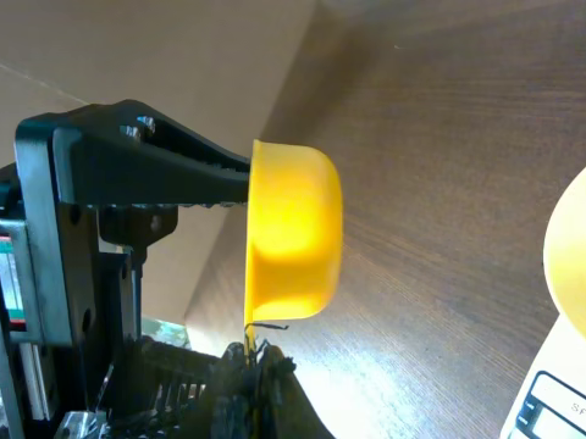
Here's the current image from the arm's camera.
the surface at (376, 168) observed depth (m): 0.502
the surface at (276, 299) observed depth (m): 0.099
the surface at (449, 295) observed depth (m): 0.352
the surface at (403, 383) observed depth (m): 0.360
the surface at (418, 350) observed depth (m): 0.360
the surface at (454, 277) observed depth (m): 0.354
